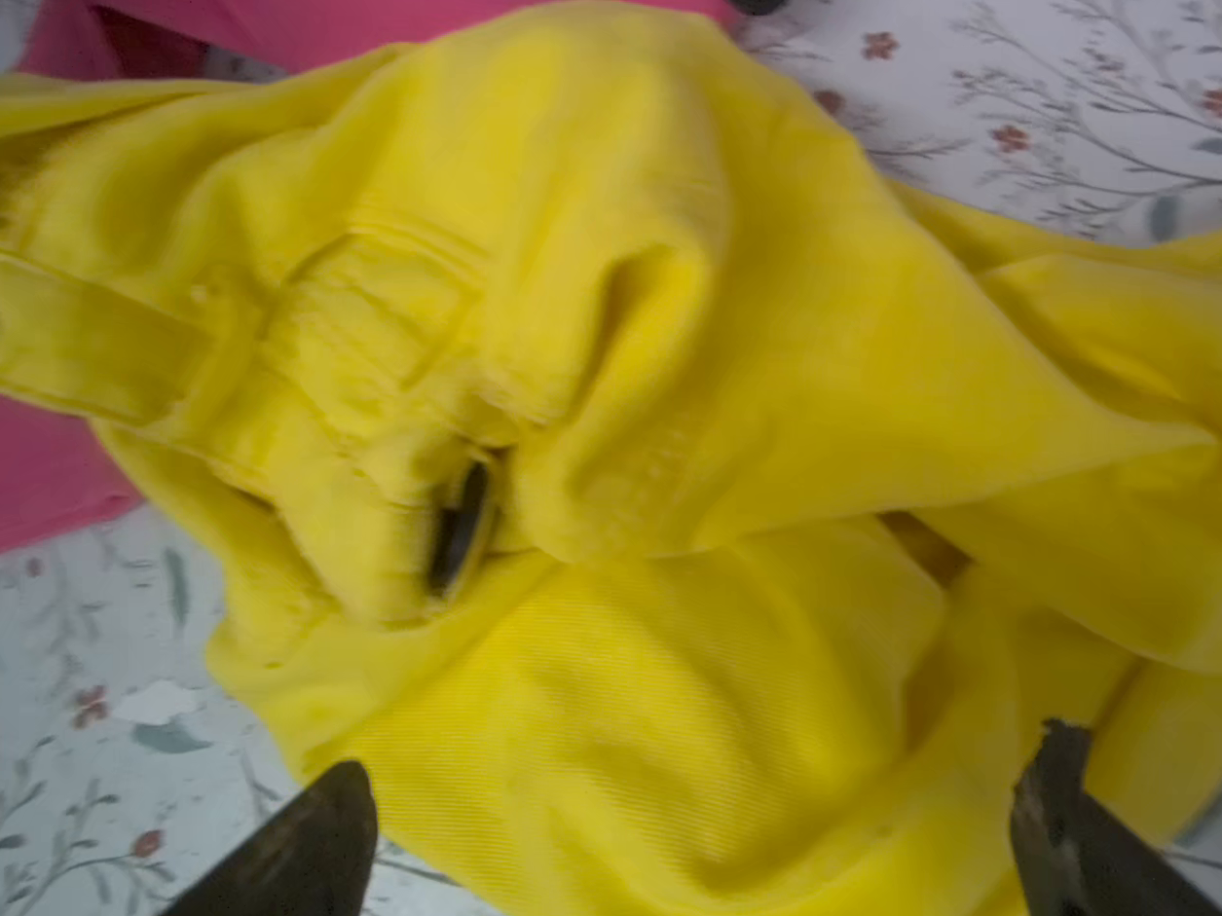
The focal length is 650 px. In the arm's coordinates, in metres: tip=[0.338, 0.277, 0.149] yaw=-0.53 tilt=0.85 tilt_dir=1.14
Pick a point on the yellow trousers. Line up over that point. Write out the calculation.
Yellow trousers: pixel (935, 474)
Where the gripper would land: (733, 768)
Offset right in the picture ≈ 0.056 m
Offset up in the picture ≈ 0.068 m
Picture right, in the arm's axes = (cos(yaw), sin(yaw)) = (cos(-0.53), sin(-0.53)) = (0.863, -0.506)
Picture up, in the arm's axes = (-sin(yaw), cos(yaw)) = (0.506, 0.863)
Move = offset right × picture right + offset up × picture up = 0.056 × (0.863, -0.506) + 0.068 × (0.506, 0.863) = (0.083, 0.030) m
Goal = tip + move = (0.338, 0.277) + (0.083, 0.030) = (0.421, 0.307) m
Length of the move = √(0.083² + 0.030²) = 0.088 m
Lined up before the move (within 0.02 m)? 0.088 ≥ 0.02, so no
